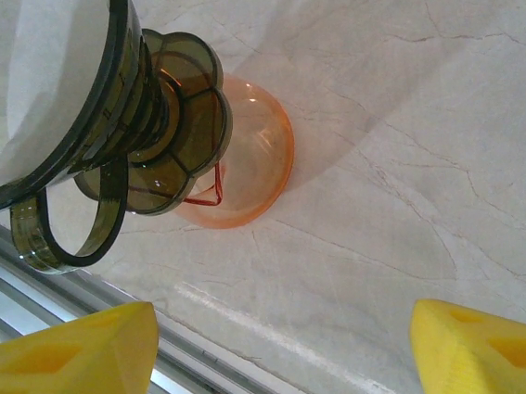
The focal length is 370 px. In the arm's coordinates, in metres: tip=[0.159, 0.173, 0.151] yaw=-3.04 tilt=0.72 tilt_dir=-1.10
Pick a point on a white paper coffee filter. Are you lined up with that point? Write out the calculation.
White paper coffee filter: at (45, 19)
Where the gripper would land if lowered straight down: (351, 283)
Offset right in the image ≈ -0.055 m
Offset up in the image ≈ 0.079 m
Image right, in the arm's axes = (cos(yaw), sin(yaw)) = (cos(-3.04), sin(-3.04)) = (-0.995, -0.101)
Image up, in the arm's axes = (-sin(yaw), cos(yaw)) = (0.101, -0.995)
Move = offset right × image right + offset up × image up = -0.055 × (-0.995, -0.101) + 0.079 × (0.101, -0.995) = (0.063, -0.073) m
Target = tip + move = (0.159, 0.173) + (0.063, -0.073) = (0.222, 0.100) m
Length of the move = √(0.063² + (-0.073)²) = 0.096 m
Lined up (within 0.02 m)? 0.096 ≥ 0.02, so no
